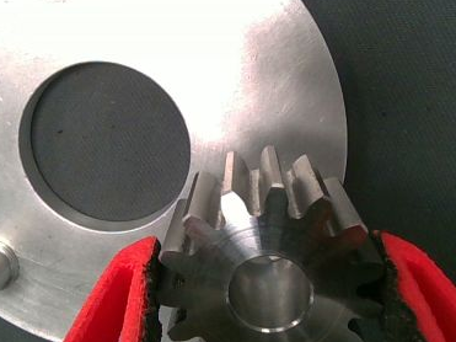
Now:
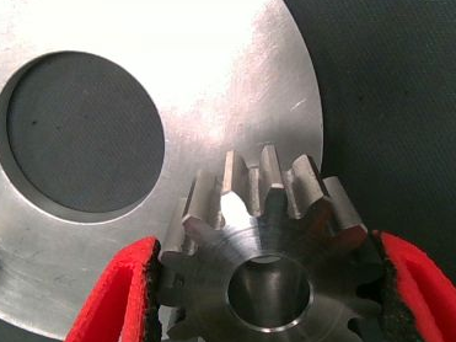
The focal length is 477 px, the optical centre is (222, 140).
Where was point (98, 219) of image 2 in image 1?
[121, 228]
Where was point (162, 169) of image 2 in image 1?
[187, 179]
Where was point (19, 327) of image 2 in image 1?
[36, 335]
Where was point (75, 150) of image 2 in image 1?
[100, 160]
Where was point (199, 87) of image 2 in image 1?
[228, 101]
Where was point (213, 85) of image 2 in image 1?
[241, 98]
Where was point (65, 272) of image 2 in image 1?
[86, 281]
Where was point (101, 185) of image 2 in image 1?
[124, 194]
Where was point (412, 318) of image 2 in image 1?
on the gripper
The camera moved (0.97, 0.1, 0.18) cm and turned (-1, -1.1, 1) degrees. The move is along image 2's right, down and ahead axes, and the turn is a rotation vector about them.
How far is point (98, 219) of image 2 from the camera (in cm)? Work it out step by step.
Same point in image 1: (121, 228)
Lens distortion: small
Corrected for the turn = (121, 228) rotated by (1, 1.1, -1) degrees = (132, 221)
Disparity in x = 132 − 98 = 34 px
Pixels from centre = 132 − 222 = -90 px
Depth = (focal length × move right − pixels from centre × move ahead) ÷ disparity = (477 × 0.97 − (-90) × 0.18) ÷ 34 = (462.69 − (-16.2)) ÷ 34 = 478.89 ÷ 34 = 14.1 cm
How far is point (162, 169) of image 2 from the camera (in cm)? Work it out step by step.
Same point in image 1: (187, 179)
Lens distortion: small
Corrected for the turn = (187, 179) rotated by (1, 1.1, -1) degrees = (197, 171)
Disparity in x = 197 − 162 = 35 px
Pixels from centre = 197 − 222 = -25 px
Depth = (focal length × move right − pixels from centre × move ahead) ÷ disparity = (477 × 0.97 − (-25) × 0.18) ÷ 35 = (462.69 − (-4.5)) ÷ 35 = 467.19 ÷ 35 = 13.3 cm
